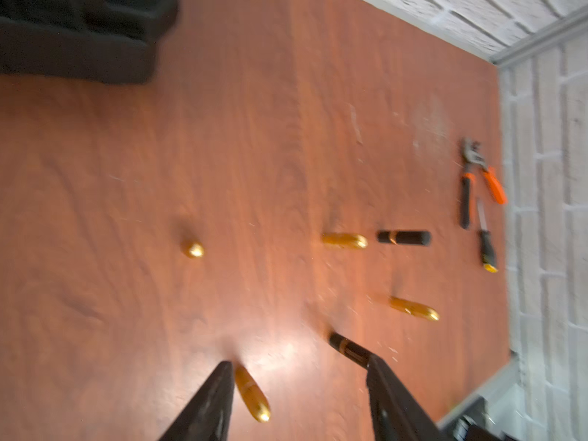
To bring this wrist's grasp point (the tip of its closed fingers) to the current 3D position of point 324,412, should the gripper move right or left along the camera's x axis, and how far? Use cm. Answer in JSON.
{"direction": "right", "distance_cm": 4.0}

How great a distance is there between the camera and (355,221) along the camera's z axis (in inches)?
14.68

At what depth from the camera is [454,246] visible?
50.2cm

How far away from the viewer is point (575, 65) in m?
0.522

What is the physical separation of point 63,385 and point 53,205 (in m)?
0.146

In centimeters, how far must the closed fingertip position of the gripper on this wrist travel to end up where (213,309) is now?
20.8

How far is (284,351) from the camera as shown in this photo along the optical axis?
313mm

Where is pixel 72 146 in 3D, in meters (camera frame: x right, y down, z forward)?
(-0.195, -0.061, 0.229)

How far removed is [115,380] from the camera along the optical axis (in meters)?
0.235

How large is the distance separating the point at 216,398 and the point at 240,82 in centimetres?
30.6

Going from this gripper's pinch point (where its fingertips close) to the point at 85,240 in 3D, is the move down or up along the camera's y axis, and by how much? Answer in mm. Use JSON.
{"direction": "up", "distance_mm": 36}

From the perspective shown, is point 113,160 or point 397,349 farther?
point 397,349

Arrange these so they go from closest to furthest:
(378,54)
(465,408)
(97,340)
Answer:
1. (97,340)
2. (378,54)
3. (465,408)

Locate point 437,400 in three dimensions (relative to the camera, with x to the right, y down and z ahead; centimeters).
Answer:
(28.0, 32.8, 46.2)

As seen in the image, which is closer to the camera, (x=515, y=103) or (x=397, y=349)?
(x=397, y=349)

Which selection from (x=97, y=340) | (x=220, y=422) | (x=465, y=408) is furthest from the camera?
(x=465, y=408)

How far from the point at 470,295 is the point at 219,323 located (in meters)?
0.541

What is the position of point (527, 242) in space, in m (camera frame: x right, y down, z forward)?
(0.604, 0.053, 0.612)

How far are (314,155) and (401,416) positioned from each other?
309mm

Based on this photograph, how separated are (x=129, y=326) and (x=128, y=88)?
0.705 feet

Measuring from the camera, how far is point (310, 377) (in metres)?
0.330

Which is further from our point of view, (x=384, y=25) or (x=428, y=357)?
(x=428, y=357)

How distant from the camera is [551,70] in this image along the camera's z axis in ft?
1.818

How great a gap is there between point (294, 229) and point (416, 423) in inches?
10.59

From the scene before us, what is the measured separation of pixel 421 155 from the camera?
450 millimetres

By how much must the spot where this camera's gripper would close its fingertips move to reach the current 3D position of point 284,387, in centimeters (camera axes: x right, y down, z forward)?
(-1.6, 14.7, 21.8)

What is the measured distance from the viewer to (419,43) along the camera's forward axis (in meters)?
0.455
